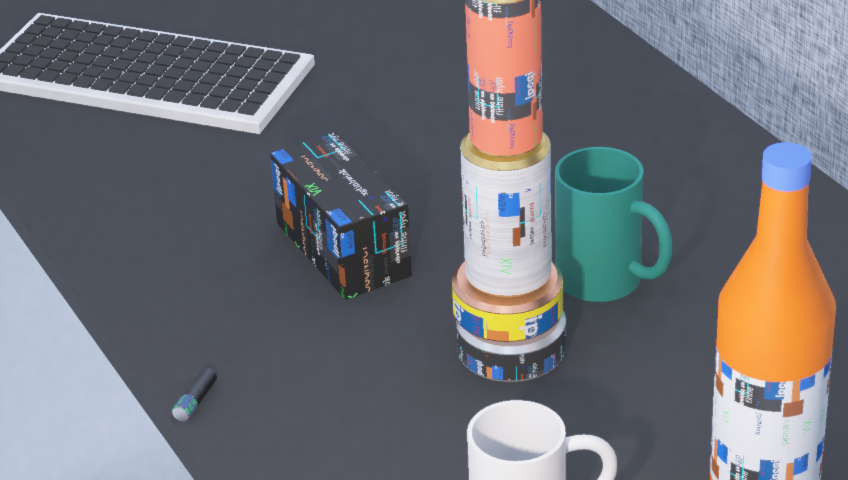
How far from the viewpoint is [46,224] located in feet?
5.934

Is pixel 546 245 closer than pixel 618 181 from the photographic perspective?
Yes

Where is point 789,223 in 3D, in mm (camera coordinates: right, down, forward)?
(230, -10, 1313)

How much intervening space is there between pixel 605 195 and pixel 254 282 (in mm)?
307

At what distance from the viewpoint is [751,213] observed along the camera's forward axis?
5.833 ft

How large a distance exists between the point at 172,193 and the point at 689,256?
45.9 cm

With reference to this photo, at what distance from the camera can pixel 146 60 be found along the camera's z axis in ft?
6.562

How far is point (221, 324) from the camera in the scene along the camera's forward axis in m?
1.681

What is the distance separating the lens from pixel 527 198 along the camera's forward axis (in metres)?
1.525

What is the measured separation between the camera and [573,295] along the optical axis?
1.691 m

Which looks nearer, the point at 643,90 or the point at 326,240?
the point at 326,240

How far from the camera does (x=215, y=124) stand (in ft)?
6.312

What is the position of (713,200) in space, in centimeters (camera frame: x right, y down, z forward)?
(24.9, -3.4, 179.6)

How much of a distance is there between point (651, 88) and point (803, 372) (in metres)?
0.639

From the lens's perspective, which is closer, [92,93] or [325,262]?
[325,262]

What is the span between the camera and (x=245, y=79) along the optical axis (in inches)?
77.28

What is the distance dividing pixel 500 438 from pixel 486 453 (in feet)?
0.047

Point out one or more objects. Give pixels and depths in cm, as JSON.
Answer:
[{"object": "box", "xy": [341, 215], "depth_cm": 167.2}, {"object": "mug", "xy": [604, 224], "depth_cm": 164.2}]
